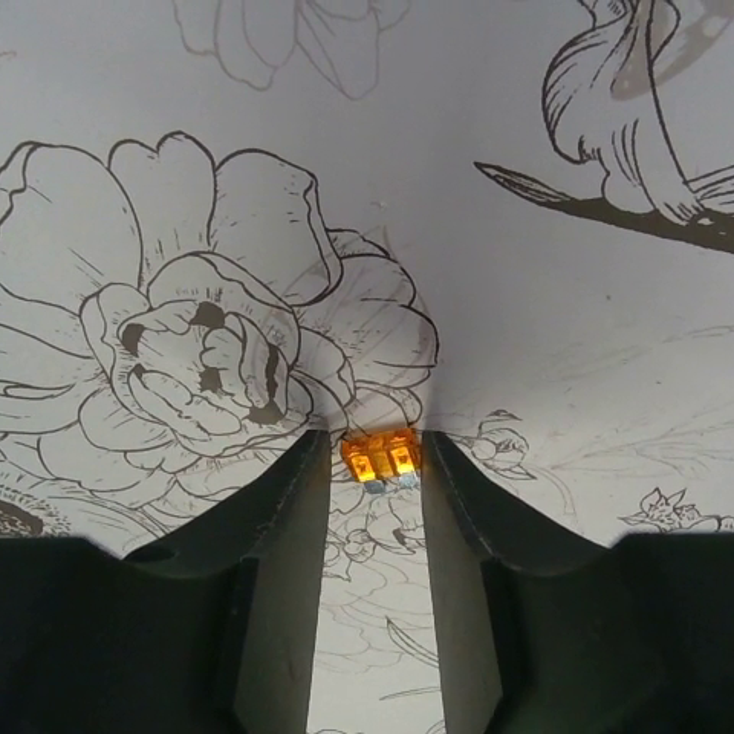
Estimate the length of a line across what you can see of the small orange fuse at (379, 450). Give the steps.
Actual size ~ 1.2 cm
Edge pixels: (377, 434), (385, 478)
Size in pixels = sqrt((385 - 377)**2 + (478 - 434)**2) = 45 px
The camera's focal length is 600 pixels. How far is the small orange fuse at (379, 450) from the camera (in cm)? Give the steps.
Depth = focal length * actual size / size in pixels = 600 * 1.2 / 45 = 16.0 cm
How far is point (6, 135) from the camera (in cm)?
11.3
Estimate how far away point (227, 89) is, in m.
0.109
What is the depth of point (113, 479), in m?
0.160
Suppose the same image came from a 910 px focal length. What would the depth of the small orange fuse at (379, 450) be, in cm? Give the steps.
Depth = focal length * actual size / size in pixels = 910 * 1.2 / 45 = 24.3 cm
